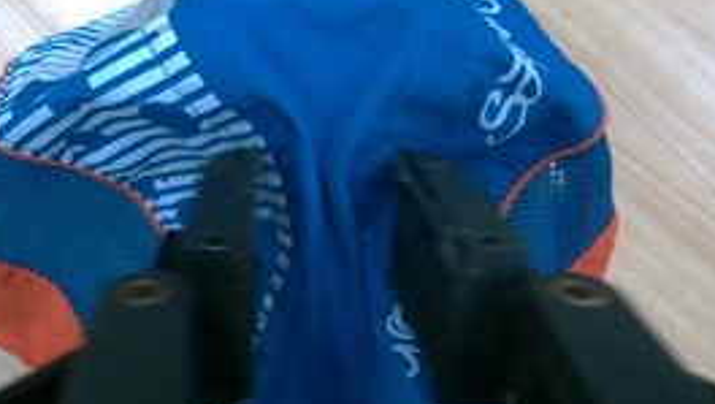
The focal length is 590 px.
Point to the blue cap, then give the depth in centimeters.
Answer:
(342,107), 11.9 centimeters

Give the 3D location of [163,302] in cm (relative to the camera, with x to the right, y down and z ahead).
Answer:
(-2.3, 1.2, 6.7)

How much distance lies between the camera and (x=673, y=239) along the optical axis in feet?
0.733

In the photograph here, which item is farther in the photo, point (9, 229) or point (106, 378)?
point (9, 229)

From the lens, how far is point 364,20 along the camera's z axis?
0.401ft

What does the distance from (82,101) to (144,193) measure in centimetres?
2.6

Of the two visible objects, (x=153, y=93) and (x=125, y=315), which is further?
(x=153, y=93)

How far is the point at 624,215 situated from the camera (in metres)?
0.221

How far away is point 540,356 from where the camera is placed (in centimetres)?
7.0

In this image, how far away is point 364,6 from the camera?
123 millimetres

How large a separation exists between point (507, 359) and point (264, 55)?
72mm

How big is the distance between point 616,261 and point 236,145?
15.4 centimetres

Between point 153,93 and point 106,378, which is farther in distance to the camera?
point 153,93

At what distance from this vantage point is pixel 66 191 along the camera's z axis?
0.401ft

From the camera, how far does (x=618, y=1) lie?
231 millimetres

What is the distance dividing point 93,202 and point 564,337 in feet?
0.328

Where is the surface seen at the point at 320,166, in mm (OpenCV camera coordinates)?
(-8, -7, 116)

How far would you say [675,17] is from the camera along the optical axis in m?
0.235
